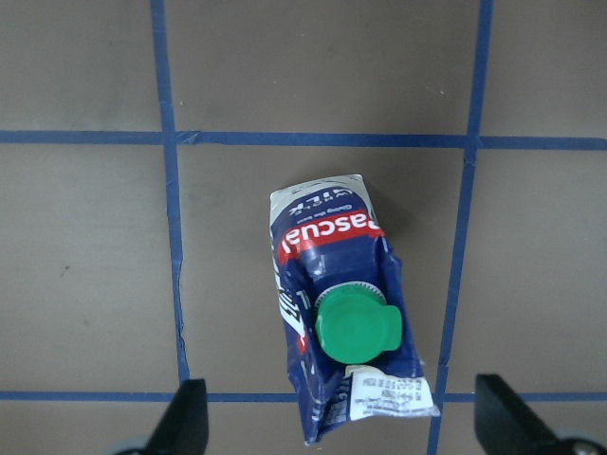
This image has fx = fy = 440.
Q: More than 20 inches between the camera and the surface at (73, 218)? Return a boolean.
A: false
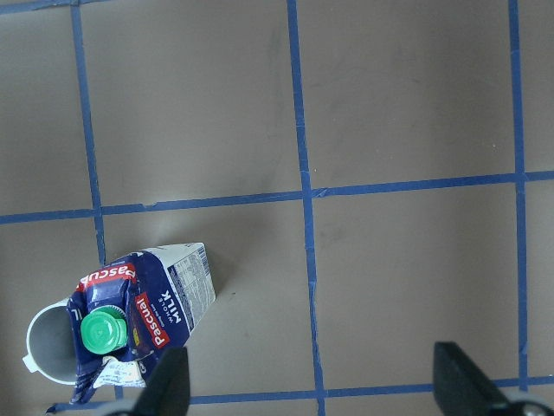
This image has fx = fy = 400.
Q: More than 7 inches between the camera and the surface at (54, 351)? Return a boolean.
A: true
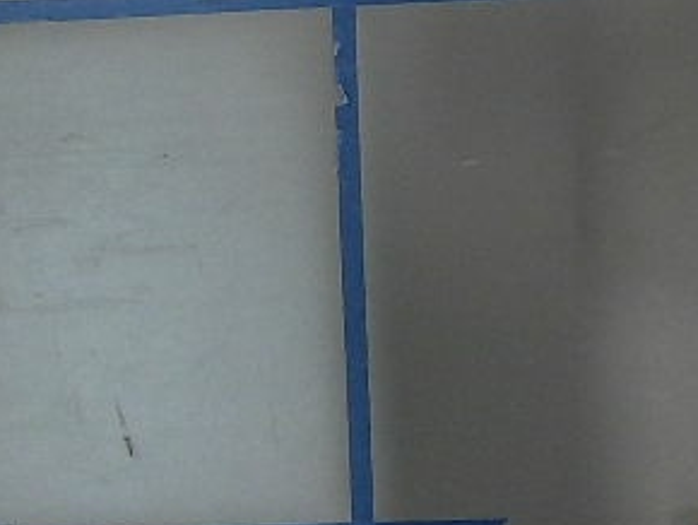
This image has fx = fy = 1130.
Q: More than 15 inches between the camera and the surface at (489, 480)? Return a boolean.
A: true
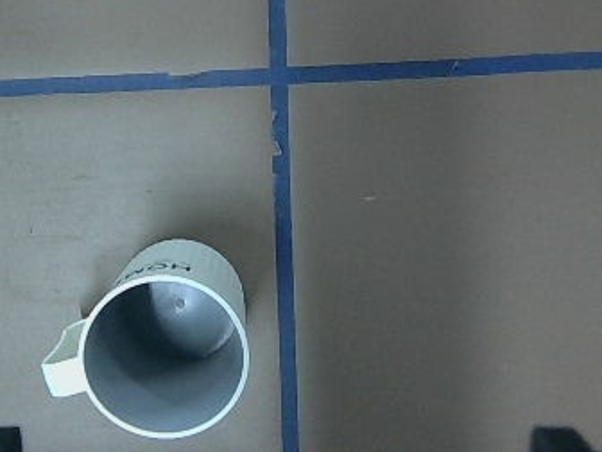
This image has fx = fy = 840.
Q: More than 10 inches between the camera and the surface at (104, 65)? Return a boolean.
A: true
